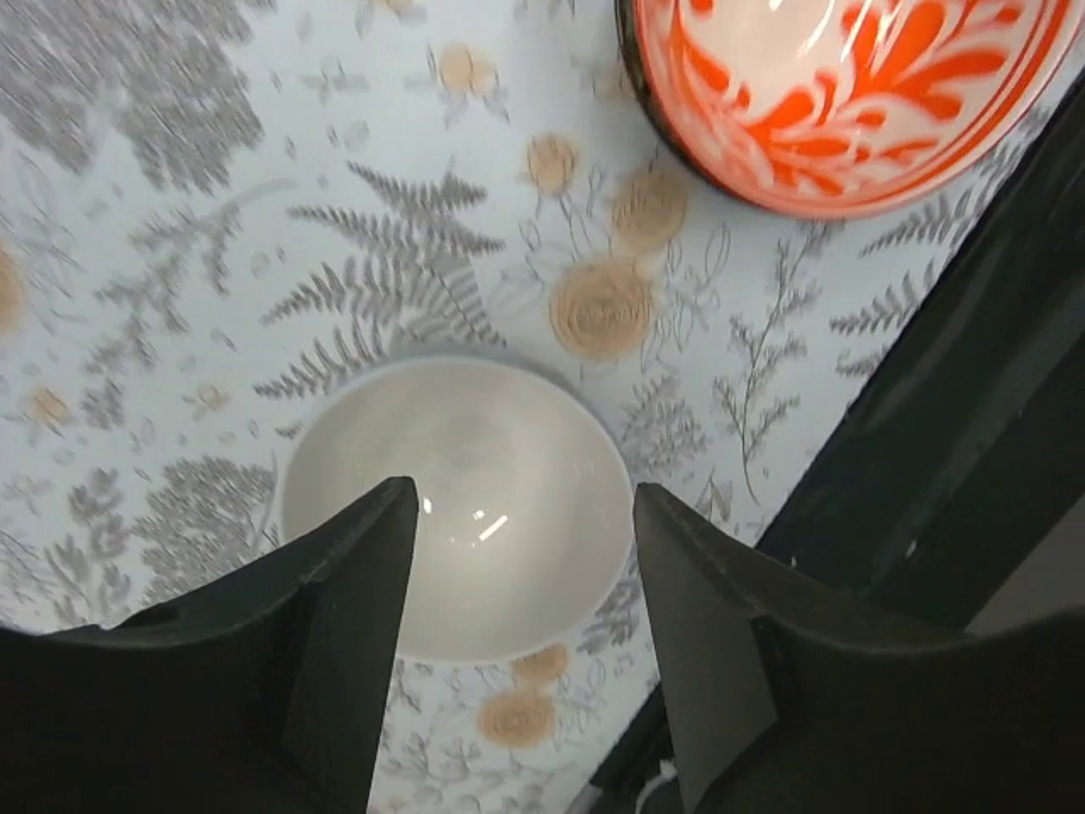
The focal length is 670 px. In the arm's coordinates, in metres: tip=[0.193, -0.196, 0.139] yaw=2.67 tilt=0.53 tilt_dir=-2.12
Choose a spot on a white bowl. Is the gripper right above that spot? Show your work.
White bowl: pixel (521, 479)
Going straight down, the gripper lands at: (514, 362)
Error right in the picture ≈ 0.004 m
Error up in the picture ≈ -0.055 m
Picture right, in the arm's axes = (cos(yaw), sin(yaw)) = (cos(2.67), sin(2.67)) = (-0.891, 0.454)
Picture up, in the arm's axes = (-sin(yaw), cos(yaw)) = (-0.454, -0.891)
Move = error right · picture right + error up · picture up = 0.004 · (-0.891, 0.454) + (-0.055) · (-0.454, -0.891) = (0.021, 0.051) m
New position = tip + move = (0.193, -0.196) + (0.021, 0.051) = (0.214, -0.145) m
Distance to move = √(0.021² + 0.051²) = 0.055 m
Lined up (within 0.02 m)? 0.055 ≥ 0.02, so no
